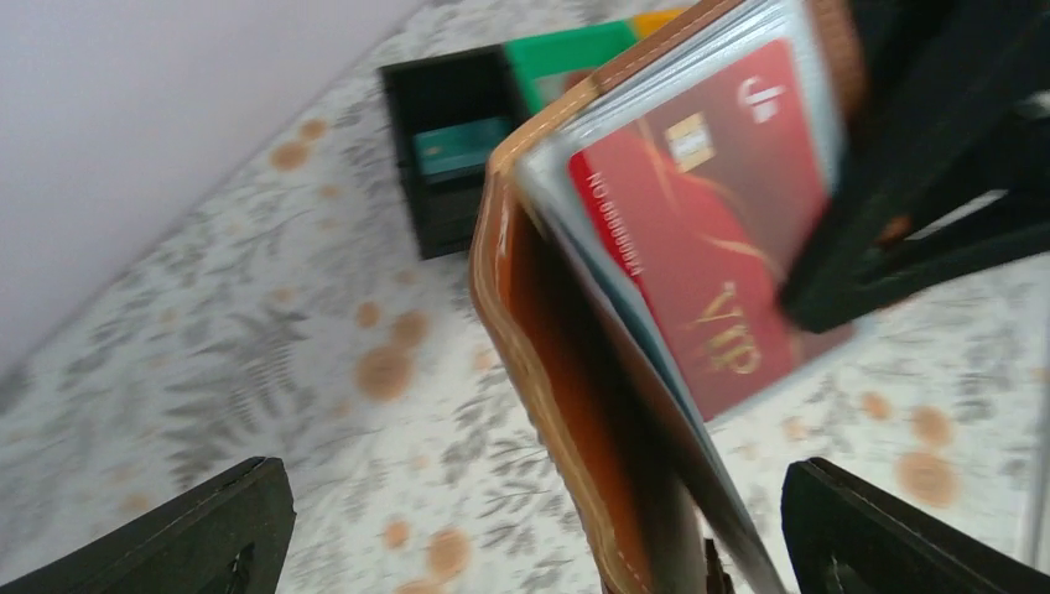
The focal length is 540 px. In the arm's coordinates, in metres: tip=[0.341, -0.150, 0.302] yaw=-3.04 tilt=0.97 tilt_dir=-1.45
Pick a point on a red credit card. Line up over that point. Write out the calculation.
Red credit card: at (697, 182)
Where the gripper would land: (553, 576)
Offset right in the image: about 0.037 m
Offset up in the image: about 0.064 m
Image right, in the arm's axes = (cos(yaw), sin(yaw)) = (cos(-3.04), sin(-3.04)) = (-0.995, -0.101)
Image up, in the arm's axes = (-sin(yaw), cos(yaw)) = (0.101, -0.995)
Move = offset right * image right + offset up * image up = 0.037 * (-0.995, -0.101) + 0.064 * (0.101, -0.995) = (-0.030, -0.067) m
Goal = tip + move = (0.341, -0.150) + (-0.030, -0.067) = (0.311, -0.217) m
Distance to move = sqrt((-0.030)^2 + (-0.067)^2) = 0.073 m
Lined up before the move (within 0.02 m)? 0.073 >= 0.02, so no
